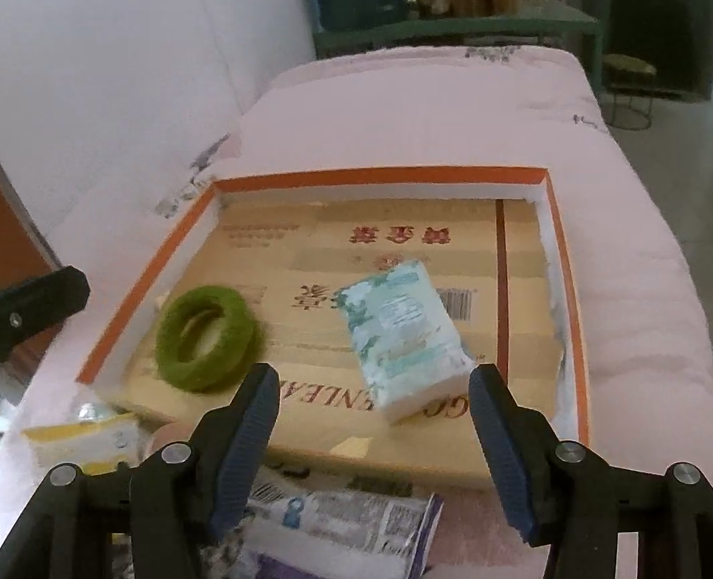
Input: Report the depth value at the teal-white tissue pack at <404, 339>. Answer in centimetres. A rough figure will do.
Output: It's 20 centimetres away.
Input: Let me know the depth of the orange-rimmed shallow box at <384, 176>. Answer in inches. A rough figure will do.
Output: Around 13 inches.
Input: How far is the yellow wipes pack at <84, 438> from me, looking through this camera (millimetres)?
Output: 184 millimetres.
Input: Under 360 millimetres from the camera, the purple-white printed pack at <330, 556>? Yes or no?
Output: Yes.
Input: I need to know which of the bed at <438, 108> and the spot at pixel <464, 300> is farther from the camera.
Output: I'd go with the bed at <438, 108>.
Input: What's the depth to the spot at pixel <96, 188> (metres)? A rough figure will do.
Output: The camera is 0.37 metres from the spot at pixel <96, 188>.
